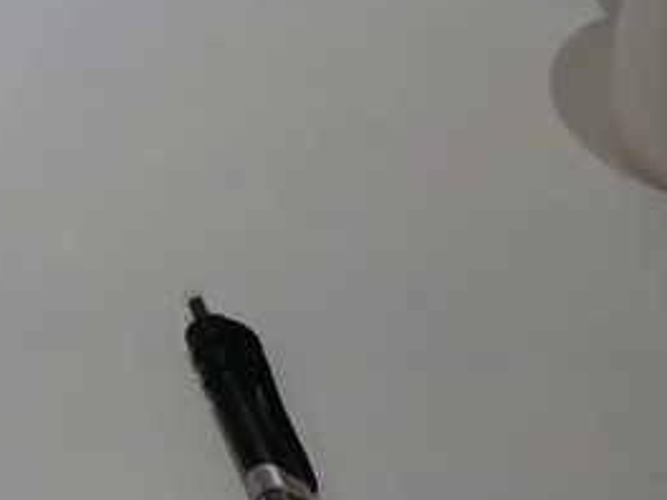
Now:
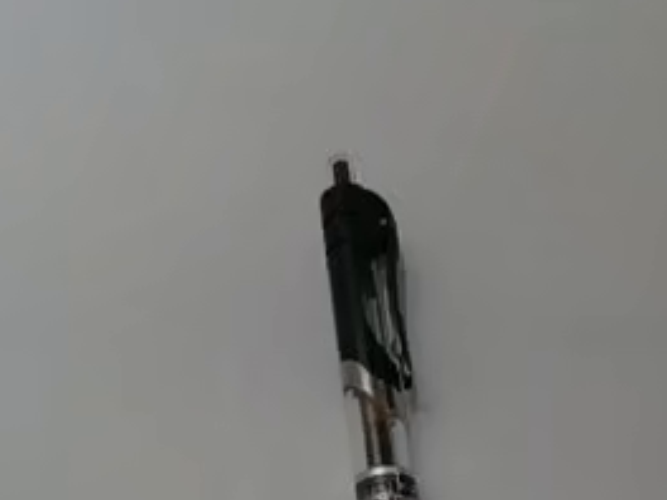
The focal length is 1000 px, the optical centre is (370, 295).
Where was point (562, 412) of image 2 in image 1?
out of view
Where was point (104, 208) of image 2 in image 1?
[105, 325]
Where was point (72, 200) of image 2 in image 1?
[76, 312]
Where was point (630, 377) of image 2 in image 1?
out of view
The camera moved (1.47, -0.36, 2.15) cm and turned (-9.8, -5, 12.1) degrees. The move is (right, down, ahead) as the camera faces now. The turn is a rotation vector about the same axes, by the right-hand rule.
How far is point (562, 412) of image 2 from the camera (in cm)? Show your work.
Match in image 1: out of view, so can't triangulate
Estimated depth ≈ 18.5 cm
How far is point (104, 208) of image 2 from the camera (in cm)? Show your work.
Match in image 1: (105, 325)
Lens distortion: small
Corrected for the turn = (105, 325) rotated by (9.8, 5, -12.1) degrees = (189, 201)
Shift in x = 189 - 104 = 85 px
Pixels from centre = 189 - 370 = -181 px
Depth = (focal length · move right - pixels from centre · move ahead) / shift = (1000 · 1.47 - (-181) · 2.15) / 85 = (1470 - (-389.15)) / 85 = 1859.15 / 85 = 21.9 cm
